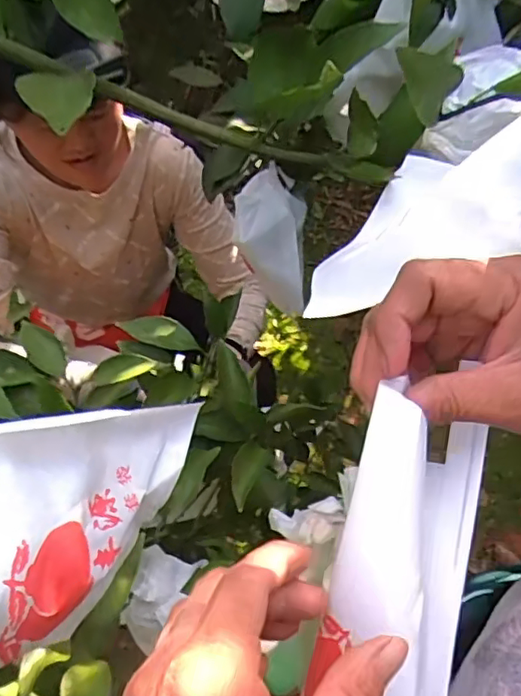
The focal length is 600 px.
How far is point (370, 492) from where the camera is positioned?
0.236 metres

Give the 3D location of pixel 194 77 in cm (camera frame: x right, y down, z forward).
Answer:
(-5.4, -21.7, 50.6)

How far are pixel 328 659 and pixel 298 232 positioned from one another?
0.417m

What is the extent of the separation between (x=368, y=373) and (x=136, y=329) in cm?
30.3

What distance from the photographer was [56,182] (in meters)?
0.875

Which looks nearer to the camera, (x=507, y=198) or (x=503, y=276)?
(x=503, y=276)

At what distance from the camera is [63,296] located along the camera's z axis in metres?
1.026

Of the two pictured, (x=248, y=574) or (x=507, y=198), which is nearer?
(x=248, y=574)

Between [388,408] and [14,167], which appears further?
[14,167]

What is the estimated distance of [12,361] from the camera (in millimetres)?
464

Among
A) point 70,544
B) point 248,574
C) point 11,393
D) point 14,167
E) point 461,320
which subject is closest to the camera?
point 248,574

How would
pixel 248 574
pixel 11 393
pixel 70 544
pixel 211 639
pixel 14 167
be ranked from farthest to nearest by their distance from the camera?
pixel 14 167 → pixel 11 393 → pixel 70 544 → pixel 248 574 → pixel 211 639

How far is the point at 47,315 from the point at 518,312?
997mm

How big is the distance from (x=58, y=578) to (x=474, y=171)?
0.789 feet

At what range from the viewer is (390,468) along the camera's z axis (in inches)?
9.24

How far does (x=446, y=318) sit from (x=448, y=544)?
0.105 metres

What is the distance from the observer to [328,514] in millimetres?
469

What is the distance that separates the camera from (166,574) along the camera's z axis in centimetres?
47.3

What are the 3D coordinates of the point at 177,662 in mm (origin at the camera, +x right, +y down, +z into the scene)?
(-23, 88, 161)

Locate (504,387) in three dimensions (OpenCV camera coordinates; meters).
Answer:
(0.096, 0.016, 0.235)

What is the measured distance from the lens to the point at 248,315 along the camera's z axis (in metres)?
1.002

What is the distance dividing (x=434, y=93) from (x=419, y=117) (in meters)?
0.013

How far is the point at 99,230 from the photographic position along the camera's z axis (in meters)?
0.933
